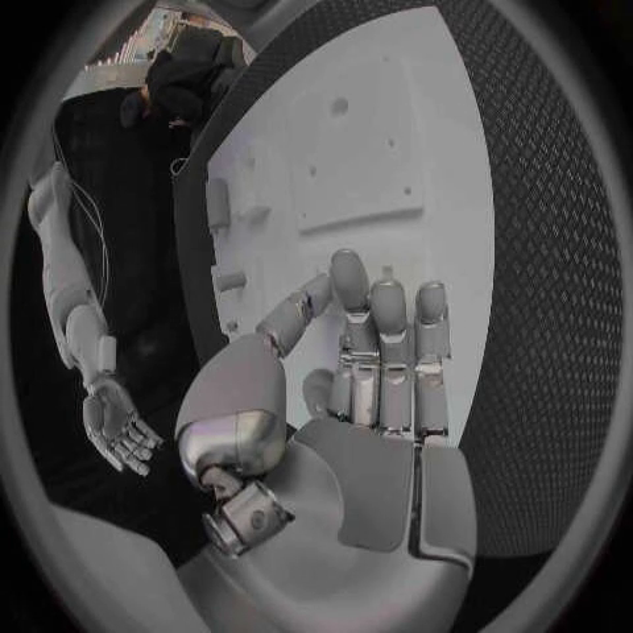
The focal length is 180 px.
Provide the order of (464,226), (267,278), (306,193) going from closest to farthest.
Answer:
(464,226), (306,193), (267,278)

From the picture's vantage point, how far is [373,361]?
0.360ft

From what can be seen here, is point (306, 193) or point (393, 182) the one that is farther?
point (306, 193)

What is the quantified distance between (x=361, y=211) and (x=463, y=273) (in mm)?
83

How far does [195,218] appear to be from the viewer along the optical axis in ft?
1.13

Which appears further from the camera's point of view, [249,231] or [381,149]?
[249,231]

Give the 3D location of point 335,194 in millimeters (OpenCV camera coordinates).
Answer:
(14, -80, 134)

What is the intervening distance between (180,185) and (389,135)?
603mm

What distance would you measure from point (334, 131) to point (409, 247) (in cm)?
10.0

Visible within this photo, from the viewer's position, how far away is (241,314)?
25.2 cm

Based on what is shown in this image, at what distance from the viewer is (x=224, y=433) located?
0.05 m

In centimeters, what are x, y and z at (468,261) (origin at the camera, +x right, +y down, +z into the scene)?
(10.4, -3.0, 9.6)

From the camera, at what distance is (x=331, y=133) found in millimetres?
122

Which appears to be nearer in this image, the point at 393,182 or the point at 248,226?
the point at 393,182

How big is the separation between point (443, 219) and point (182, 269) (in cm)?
64.9

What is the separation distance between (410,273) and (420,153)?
0.07 meters

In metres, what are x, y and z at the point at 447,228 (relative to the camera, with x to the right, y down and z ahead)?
(0.090, -0.048, 0.100)

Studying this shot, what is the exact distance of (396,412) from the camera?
9.1 cm

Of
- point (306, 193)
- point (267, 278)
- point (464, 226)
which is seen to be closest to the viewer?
point (464, 226)

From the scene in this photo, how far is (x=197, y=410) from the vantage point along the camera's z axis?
0.05m

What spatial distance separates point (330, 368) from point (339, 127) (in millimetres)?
186

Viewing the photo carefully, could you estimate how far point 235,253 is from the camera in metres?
0.25

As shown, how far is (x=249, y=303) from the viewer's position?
0.768 ft
